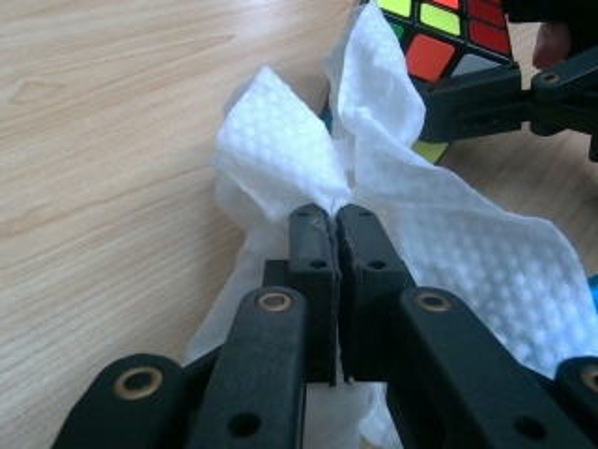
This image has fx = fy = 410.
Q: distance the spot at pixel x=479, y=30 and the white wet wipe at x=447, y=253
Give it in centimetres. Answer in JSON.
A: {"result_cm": 8.8}
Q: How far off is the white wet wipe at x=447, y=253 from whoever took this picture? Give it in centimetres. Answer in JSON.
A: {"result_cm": 10.0}
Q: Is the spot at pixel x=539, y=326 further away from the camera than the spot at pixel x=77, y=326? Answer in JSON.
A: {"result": false}
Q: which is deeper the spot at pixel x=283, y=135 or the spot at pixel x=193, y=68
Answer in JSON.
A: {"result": "spot at pixel x=193, y=68"}
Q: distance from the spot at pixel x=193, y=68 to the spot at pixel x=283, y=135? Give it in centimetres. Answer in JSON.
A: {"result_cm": 10.9}
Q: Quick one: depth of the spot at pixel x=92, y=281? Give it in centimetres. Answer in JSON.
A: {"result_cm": 12.7}
